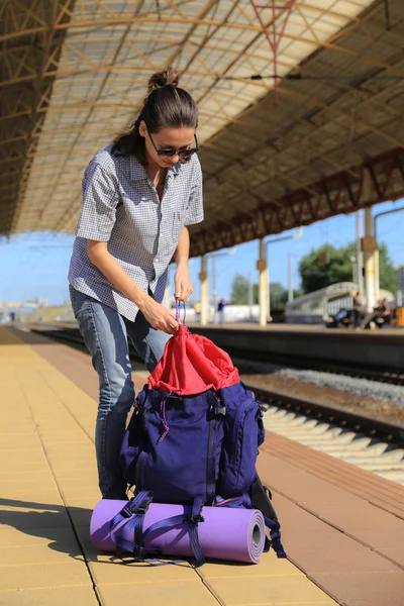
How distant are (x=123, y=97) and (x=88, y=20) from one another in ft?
31.9

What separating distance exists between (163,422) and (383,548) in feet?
3.33

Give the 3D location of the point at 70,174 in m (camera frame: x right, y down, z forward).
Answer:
(-6.99, -6.83, 46.81)

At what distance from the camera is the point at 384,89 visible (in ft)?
82.1

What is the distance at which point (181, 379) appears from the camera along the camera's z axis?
11.4ft

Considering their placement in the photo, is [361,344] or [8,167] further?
[8,167]

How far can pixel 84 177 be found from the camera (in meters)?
3.71

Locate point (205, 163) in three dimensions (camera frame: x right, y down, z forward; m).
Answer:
(0.16, -6.21, 39.19)

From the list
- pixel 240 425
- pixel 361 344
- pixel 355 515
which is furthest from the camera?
pixel 361 344

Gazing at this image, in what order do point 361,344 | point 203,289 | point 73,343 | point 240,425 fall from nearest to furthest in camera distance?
point 240,425 → point 361,344 → point 73,343 → point 203,289

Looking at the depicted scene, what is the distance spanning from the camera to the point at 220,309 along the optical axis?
183 feet

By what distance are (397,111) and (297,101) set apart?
139 inches

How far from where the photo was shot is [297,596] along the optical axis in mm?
2908

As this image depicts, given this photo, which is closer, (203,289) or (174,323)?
(174,323)

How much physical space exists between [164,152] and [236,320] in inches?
2997

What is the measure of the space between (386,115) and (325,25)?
5227mm

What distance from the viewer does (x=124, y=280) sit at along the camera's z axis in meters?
3.52

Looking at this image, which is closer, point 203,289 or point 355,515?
point 355,515

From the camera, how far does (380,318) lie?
107 feet

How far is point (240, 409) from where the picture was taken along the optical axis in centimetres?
340

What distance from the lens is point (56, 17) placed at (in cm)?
2131

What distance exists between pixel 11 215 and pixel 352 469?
174ft

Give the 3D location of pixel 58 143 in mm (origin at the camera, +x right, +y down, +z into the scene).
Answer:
(-6433, -7110, 39469)
